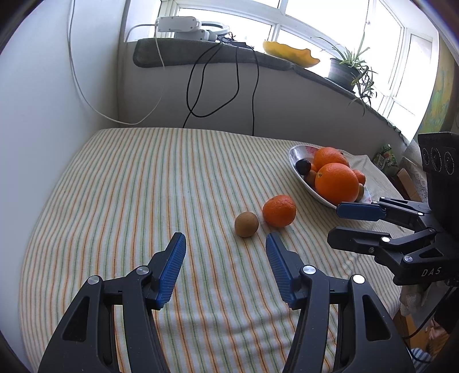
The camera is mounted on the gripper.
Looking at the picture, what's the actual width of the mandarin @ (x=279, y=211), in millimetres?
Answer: 38 millimetres
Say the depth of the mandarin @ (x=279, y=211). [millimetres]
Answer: 178 millimetres
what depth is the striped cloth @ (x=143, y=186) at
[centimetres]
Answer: 20 centimetres
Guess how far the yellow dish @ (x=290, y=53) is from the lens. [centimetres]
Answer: 37 centimetres
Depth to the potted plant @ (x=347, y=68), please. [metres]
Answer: 0.41 metres
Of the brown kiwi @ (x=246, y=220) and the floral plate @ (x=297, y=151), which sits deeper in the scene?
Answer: the floral plate
